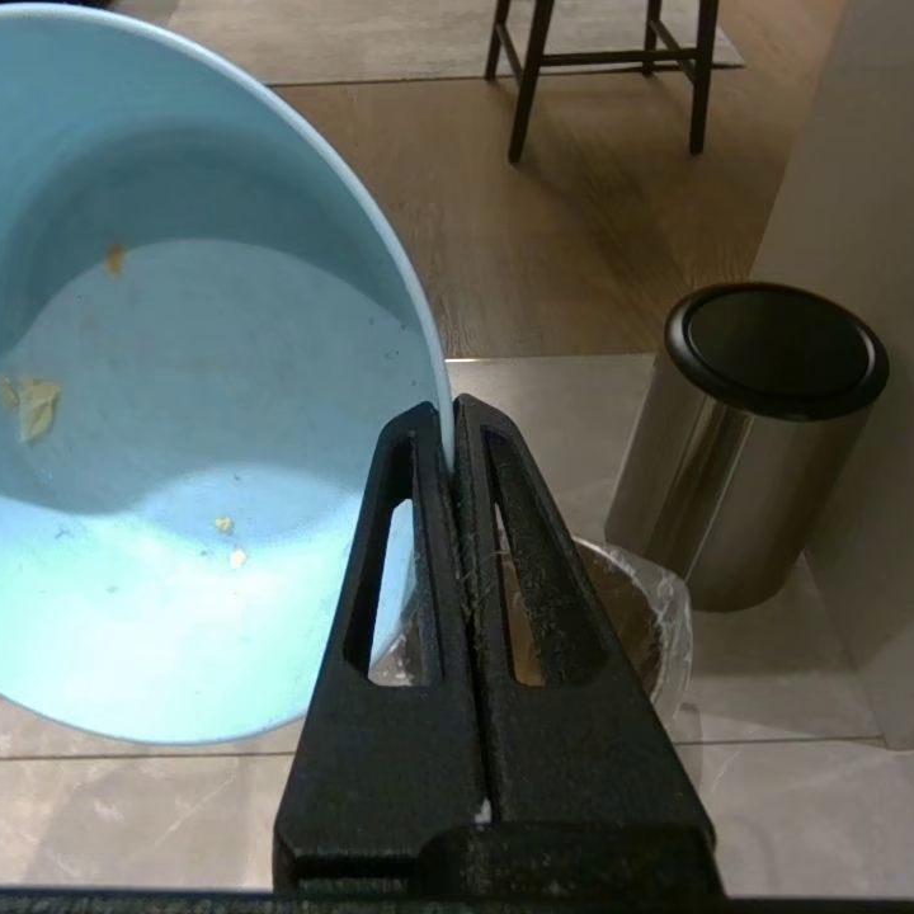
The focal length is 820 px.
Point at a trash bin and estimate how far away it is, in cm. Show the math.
Position in the image: (769, 370)
Edges: (647, 397), (830, 489)
Apparent size = √((830 − 647)² + (489 − 397)²) = 205 px
Real size ≈ 19.9 cm
Depth = focal length × real size ÷ apparent size = 820 × 19.9 ÷ 205 = 79.6 cm
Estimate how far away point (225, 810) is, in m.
0.811
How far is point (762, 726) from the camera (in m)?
0.854
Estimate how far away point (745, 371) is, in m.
0.777
